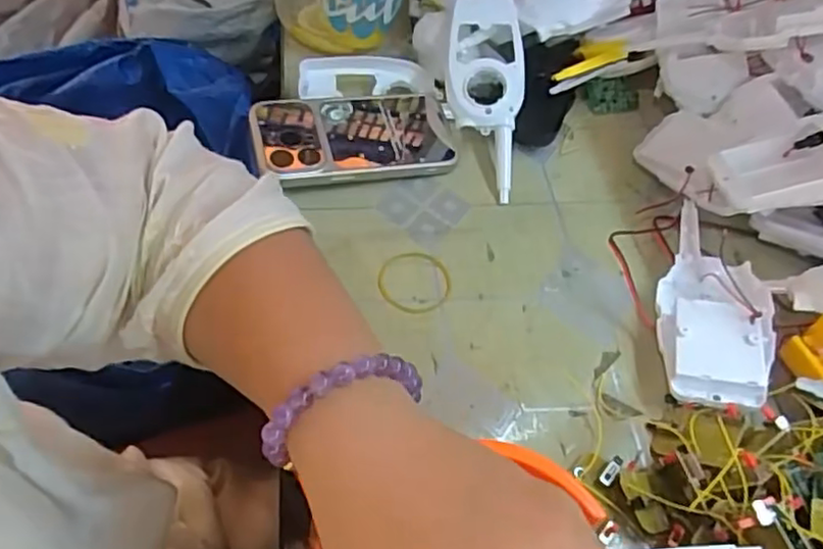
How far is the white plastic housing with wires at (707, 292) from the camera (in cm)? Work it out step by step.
Opposite edges: (687, 199), (687, 403)
Physical span ≈ 12.9 cm
Span in pixels = 403 − 199 = 204 px
Focal length ≈ 660 px
Distance = focal length × physical span ÷ span in pixels = 660 × 12.9 ÷ 204 = 41.7 cm
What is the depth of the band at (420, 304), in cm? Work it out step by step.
Opposite edges: (376, 282), (451, 282)
Physical span ≈ 5.0 cm
Span in pixels = 451 − 376 = 75 px
Distance = focal length × physical span ÷ span in pixels = 660 × 5.0 ÷ 75 = 44.0 cm
